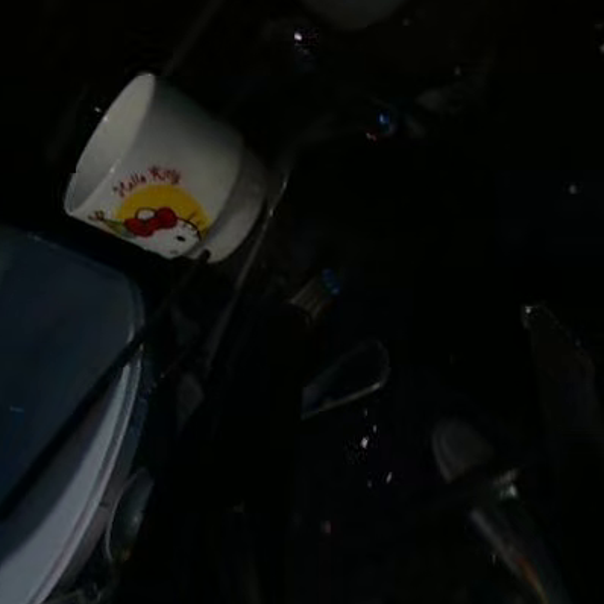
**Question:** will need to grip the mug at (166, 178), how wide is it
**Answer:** 10.5 cm.

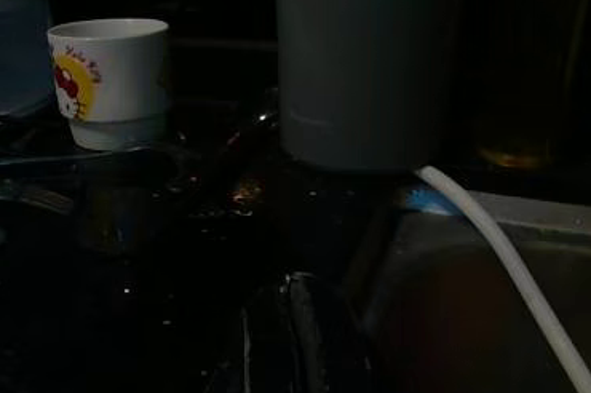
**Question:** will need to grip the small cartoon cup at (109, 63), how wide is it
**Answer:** 7.8 cm.

